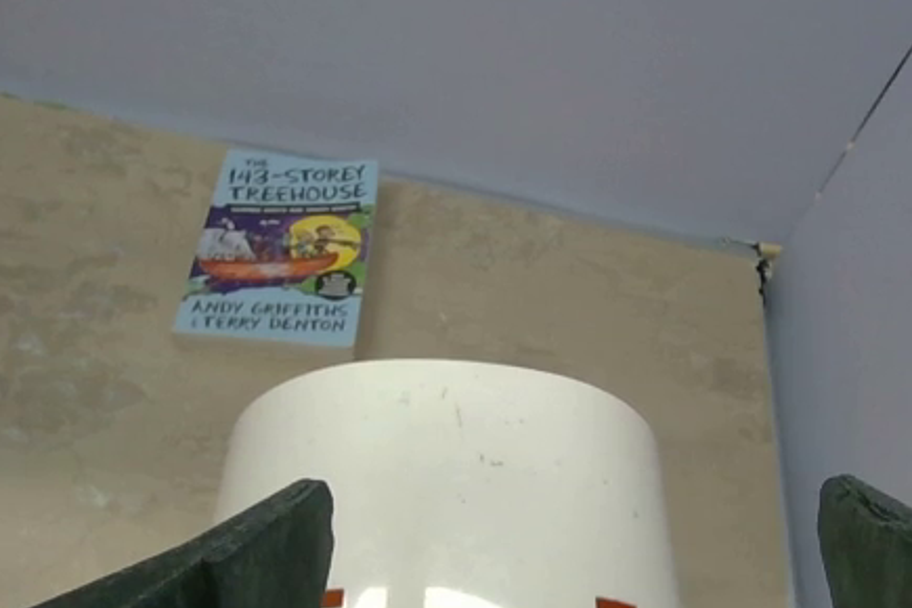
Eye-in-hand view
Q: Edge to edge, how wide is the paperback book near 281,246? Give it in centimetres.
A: Approx. 12.9 centimetres.
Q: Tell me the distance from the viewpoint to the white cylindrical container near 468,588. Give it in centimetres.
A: Approx. 30.1 centimetres.
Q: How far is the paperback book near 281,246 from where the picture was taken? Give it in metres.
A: Approx. 0.654 metres.
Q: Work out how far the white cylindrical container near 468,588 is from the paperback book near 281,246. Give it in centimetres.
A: Approx. 44.6 centimetres.
